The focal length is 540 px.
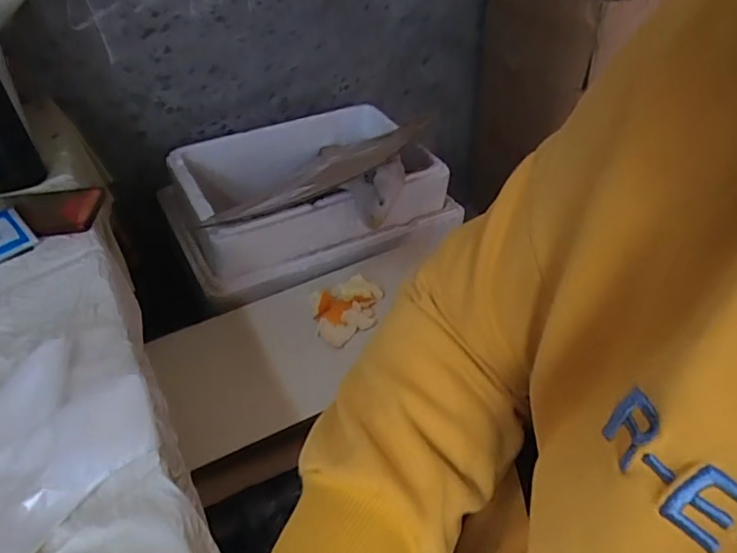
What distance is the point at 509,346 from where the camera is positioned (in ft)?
0.957

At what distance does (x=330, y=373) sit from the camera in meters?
0.730

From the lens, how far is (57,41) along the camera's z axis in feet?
2.449

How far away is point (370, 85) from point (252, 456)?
2.567 ft

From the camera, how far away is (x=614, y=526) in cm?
18.8

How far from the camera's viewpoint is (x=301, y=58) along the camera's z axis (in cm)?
98.5

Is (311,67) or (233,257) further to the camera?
(311,67)

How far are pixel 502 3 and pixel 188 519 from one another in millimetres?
1159

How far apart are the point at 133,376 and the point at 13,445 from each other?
9.4 centimetres

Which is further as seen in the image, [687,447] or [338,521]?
[338,521]

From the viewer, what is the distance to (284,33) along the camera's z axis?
3.048 ft

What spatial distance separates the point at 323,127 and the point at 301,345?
474mm

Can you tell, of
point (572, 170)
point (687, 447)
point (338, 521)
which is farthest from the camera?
point (338, 521)

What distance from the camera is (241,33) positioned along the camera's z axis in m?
0.913

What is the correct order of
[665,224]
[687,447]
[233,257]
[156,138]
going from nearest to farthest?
[687,447], [665,224], [233,257], [156,138]

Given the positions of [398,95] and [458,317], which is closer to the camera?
[458,317]

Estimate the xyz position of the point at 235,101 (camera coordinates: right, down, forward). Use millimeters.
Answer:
(-248, -325, 985)

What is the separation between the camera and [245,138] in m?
0.965

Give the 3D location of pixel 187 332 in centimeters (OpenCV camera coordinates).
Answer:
(-26.1, 8.1, 76.0)

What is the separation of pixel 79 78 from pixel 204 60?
20.0 centimetres

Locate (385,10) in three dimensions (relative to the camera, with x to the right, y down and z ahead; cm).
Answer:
(3.2, -50.8, 102.3)

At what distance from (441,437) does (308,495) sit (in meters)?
0.080

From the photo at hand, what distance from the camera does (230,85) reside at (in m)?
0.959
